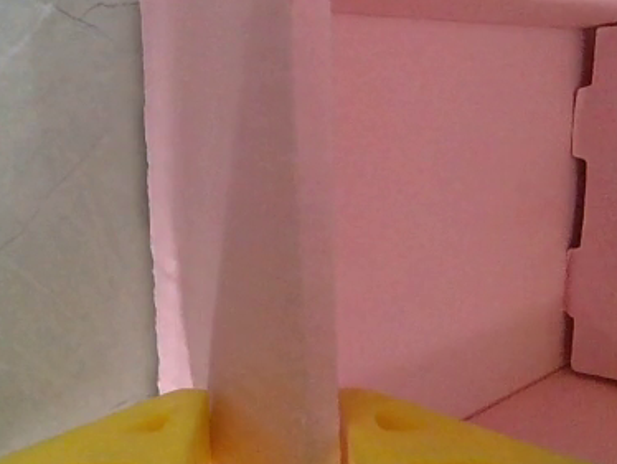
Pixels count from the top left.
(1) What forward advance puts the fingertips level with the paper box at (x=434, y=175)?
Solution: About 6.3 centimetres, forward only.
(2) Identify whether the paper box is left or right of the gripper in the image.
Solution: Right, judging by the image.
